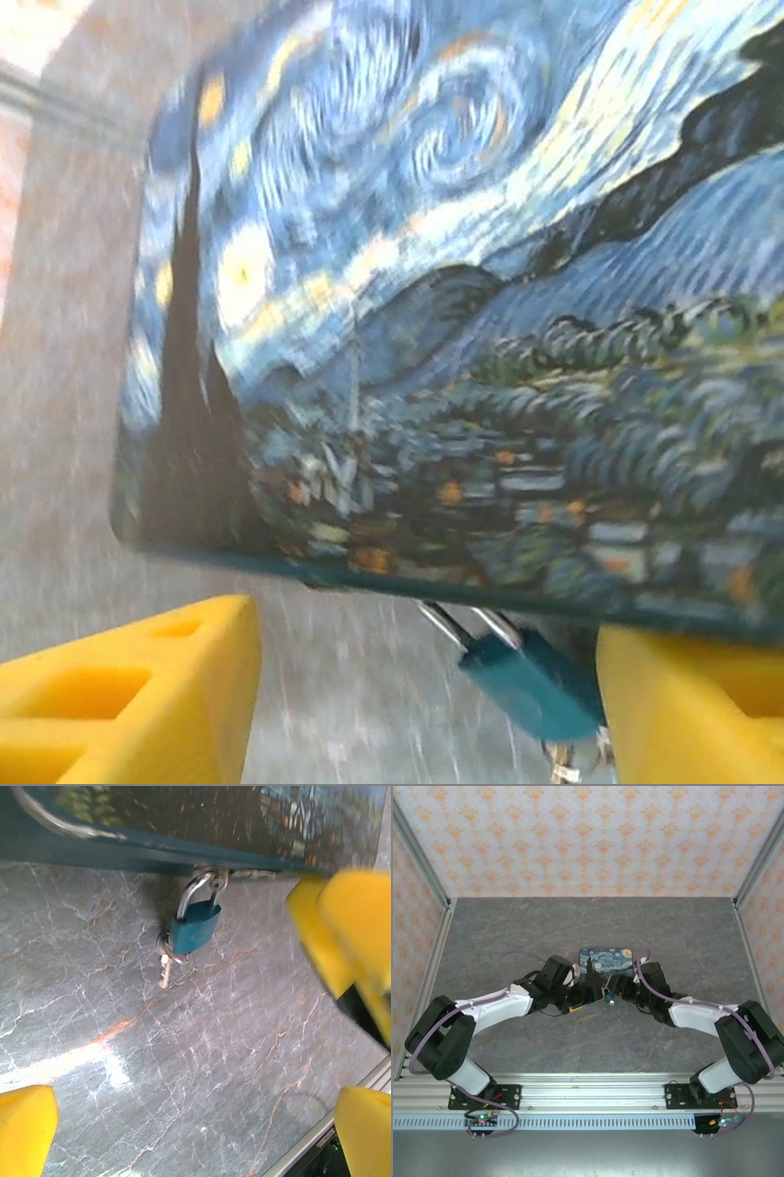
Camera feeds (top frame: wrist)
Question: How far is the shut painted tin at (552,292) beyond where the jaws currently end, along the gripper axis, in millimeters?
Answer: about 12 millimeters

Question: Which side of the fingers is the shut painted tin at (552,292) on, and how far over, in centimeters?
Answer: 1.6 centimeters right

